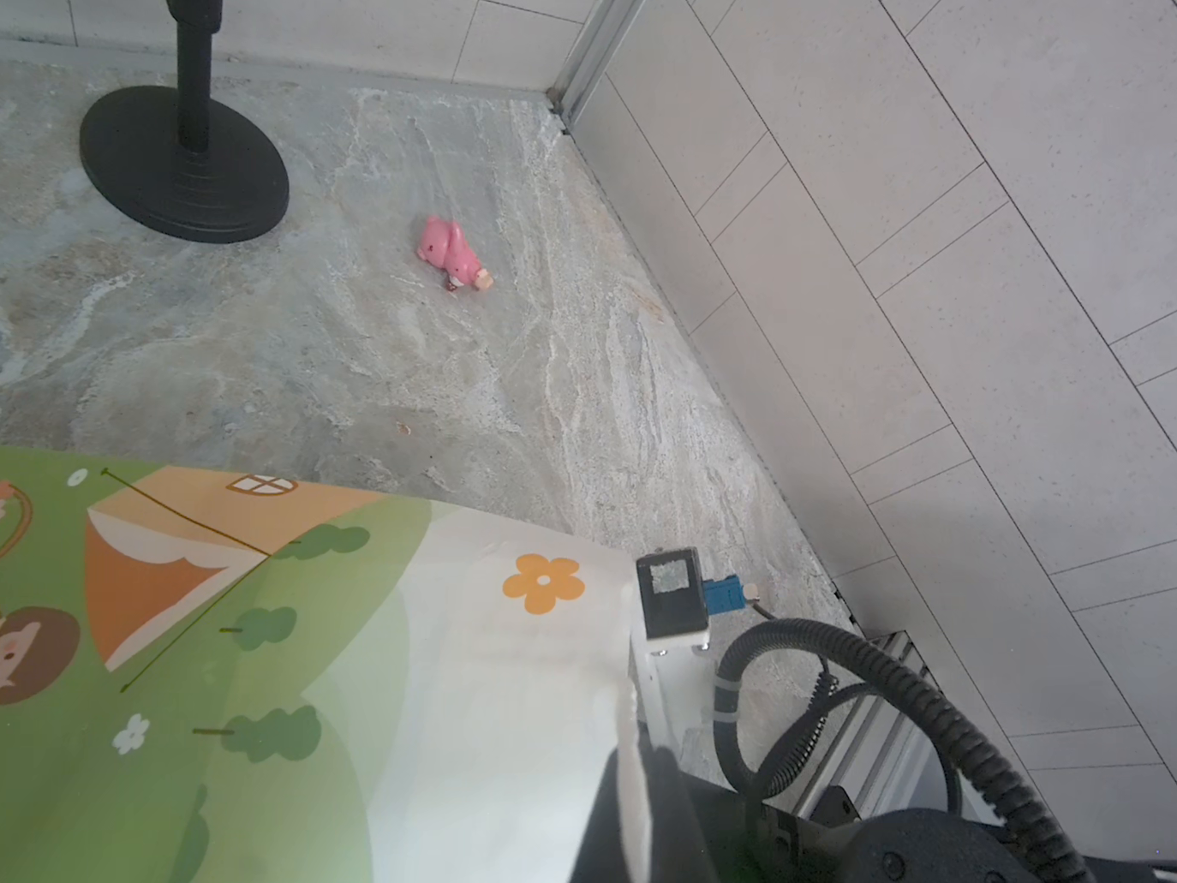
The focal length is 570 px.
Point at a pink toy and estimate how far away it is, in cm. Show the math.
Pixel: (444, 249)
Opposite edges: (426, 221), (466, 284)
Size in the image = sqrt((466 - 426)^2 + (284 - 221)^2) = 75 px
Physical size ≈ 6.0 cm
Depth = focal length * physical size / size in the image = 570 * 6.0 / 75 = 45.6 cm
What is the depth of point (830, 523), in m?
0.66
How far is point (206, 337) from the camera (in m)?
0.37
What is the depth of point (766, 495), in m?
0.62
